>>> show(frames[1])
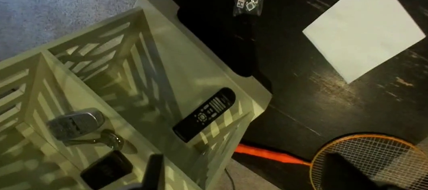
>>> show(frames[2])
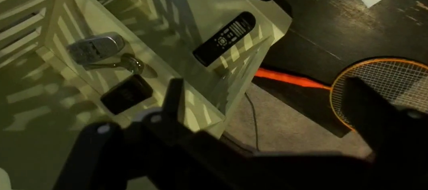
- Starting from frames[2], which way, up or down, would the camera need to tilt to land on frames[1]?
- Up.
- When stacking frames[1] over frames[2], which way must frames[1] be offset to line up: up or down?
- Up.
